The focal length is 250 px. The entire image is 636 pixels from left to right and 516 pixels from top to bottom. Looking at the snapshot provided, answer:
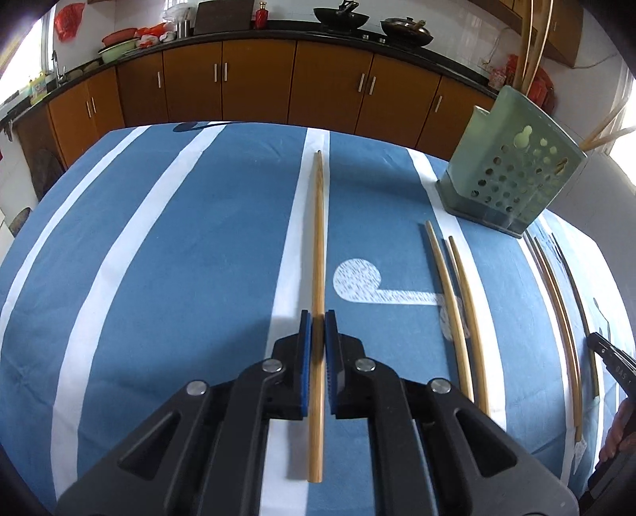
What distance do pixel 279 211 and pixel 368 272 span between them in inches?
3.10

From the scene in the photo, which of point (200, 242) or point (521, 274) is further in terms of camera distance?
point (521, 274)

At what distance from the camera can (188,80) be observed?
926mm

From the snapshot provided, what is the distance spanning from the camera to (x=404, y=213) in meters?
0.203

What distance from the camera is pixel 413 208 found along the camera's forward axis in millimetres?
210

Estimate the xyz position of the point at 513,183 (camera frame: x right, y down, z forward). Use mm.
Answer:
(192, -74, 173)

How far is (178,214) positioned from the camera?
0.536 feet

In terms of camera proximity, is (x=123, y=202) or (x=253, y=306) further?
(x=123, y=202)

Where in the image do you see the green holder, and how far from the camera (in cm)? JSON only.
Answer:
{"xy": [513, 179], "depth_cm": 16.9}

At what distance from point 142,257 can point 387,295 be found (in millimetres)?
165

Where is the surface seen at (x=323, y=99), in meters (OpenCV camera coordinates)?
(0.031, -0.832, 1.072)

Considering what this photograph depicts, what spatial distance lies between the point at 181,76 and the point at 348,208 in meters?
1.416

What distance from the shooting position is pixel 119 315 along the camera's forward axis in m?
0.109

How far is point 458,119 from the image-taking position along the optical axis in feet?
3.484

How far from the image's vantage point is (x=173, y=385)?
95mm

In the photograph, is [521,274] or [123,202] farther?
[521,274]

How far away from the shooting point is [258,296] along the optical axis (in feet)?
0.444

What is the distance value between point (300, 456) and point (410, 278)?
130 millimetres

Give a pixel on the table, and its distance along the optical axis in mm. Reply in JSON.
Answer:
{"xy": [159, 258], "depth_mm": 138}
